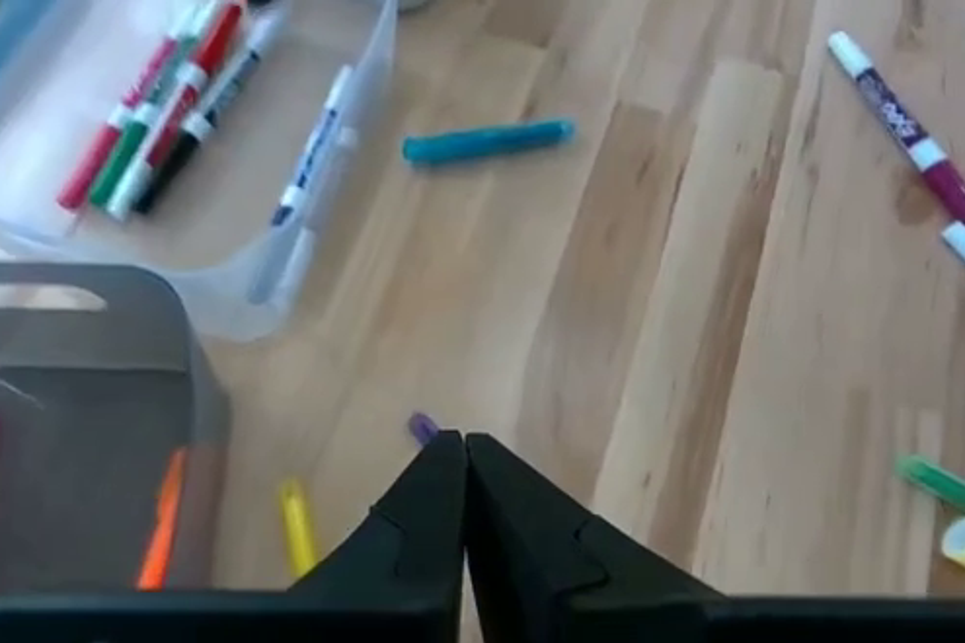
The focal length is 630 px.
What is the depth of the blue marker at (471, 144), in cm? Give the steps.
Actual size ≈ 8.8 cm
Endpoints: (402, 153), (574, 132)
Size in pixels = √((574 - 402)² + (153 - 132)²) = 173 px
Distance = focal length × actual size / size in pixels = 630 × 8.8 / 173 = 32.0 cm
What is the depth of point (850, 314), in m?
0.285
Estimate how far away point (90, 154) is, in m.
0.299
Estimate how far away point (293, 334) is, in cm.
28.3
